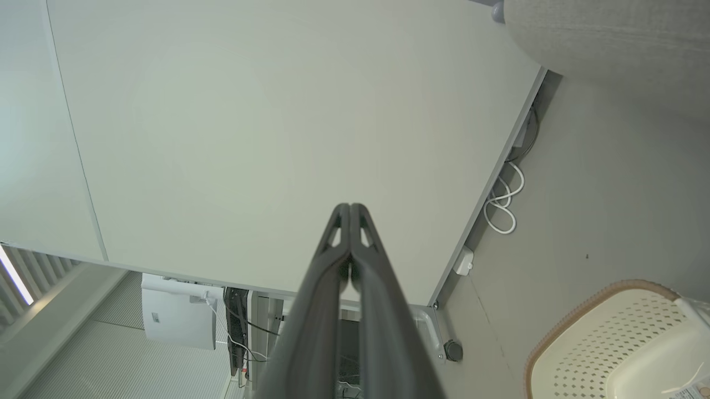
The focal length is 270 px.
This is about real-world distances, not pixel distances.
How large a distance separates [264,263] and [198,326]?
0.648 metres

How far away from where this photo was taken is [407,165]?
0.742 meters

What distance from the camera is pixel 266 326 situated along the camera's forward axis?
1.260 metres

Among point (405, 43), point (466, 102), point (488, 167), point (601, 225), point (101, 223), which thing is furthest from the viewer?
point (101, 223)

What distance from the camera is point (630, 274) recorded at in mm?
432

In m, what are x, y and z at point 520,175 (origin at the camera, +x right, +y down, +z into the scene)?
(0.468, -0.064, 0.748)

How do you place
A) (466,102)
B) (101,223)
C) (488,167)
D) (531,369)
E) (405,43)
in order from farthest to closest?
(101,223) → (488,167) → (466,102) → (405,43) → (531,369)

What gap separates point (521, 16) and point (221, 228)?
2.842 feet

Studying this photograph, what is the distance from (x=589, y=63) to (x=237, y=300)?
123.2 cm

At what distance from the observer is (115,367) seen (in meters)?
2.125

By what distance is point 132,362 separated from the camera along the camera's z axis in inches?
86.19

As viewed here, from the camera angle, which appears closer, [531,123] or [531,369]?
[531,369]

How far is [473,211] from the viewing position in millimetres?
815

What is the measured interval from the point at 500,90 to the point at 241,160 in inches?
26.85

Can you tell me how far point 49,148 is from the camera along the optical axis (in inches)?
27.80

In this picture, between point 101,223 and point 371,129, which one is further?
point 101,223

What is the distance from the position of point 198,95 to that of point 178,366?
257.7 centimetres

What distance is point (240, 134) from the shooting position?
0.697 metres

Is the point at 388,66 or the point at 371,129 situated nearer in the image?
the point at 388,66

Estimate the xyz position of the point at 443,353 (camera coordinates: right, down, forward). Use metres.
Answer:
(0.296, 0.508, 0.876)

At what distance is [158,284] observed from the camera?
1.122 meters

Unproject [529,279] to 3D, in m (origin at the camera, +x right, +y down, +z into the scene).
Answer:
(0.435, 0.200, 0.657)

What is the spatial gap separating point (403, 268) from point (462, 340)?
305 mm
